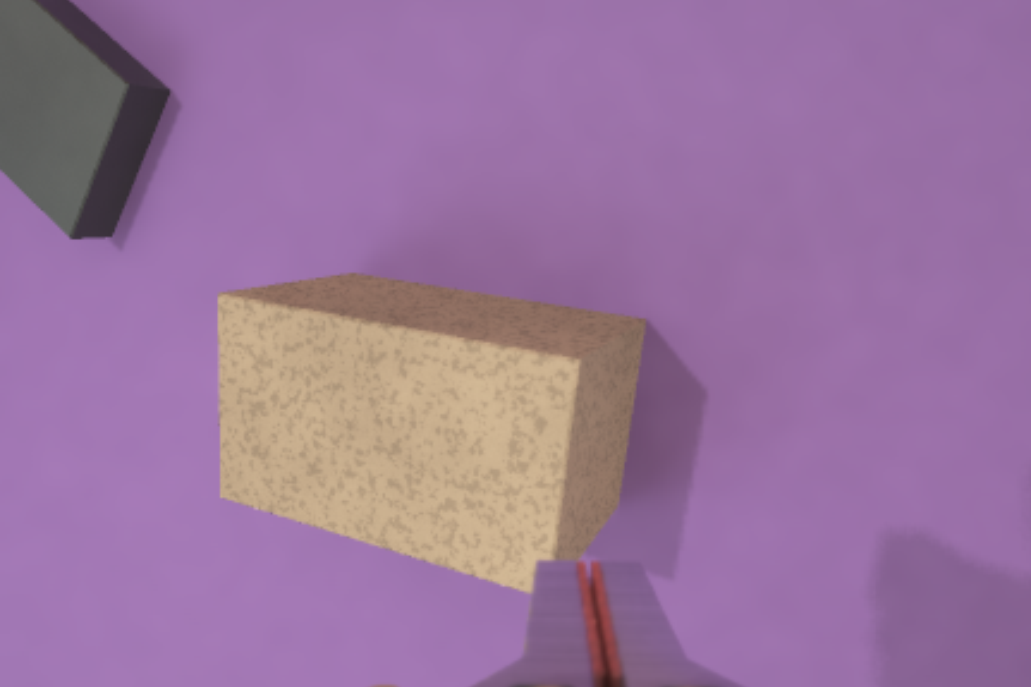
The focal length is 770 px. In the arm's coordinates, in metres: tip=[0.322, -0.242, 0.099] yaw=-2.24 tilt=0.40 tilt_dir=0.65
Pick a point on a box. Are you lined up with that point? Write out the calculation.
Box: pixel (426, 417)
Going straight down, the gripper lands at: (736, 378)
Offset right in the picture ~ -0.073 m
Offset up in the picture ~ -0.001 m
Picture right, in the arm's axes = (cos(yaw), sin(yaw)) = (cos(-2.24), sin(-2.24)) = (-0.620, -0.784)
Picture up, in the arm's axes = (-sin(yaw), cos(yaw)) = (0.784, -0.620)
Move = offset right * picture right + offset up * picture up = -0.073 * (-0.620, -0.784) + (-0.001) * (0.784, -0.620) = (0.044, 0.058) m
New position = tip + move = (0.322, -0.242) + (0.044, 0.058) = (0.366, -0.184) m
Length of the move = sqrt(0.044**2 + 0.058**2) = 0.073 m
Lined up (within 0.02 m)? 0.073 >= 0.02, so no
